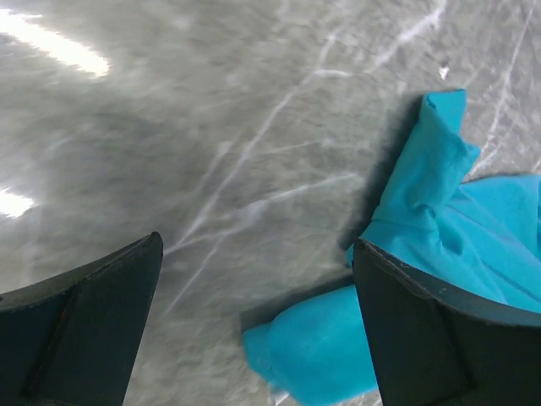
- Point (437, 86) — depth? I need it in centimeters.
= 25.7
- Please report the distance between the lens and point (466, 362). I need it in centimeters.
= 6.3
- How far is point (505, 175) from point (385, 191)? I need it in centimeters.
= 18.6
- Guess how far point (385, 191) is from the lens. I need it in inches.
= 9.6
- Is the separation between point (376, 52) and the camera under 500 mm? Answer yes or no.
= Yes.
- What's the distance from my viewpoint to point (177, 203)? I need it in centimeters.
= 18.4
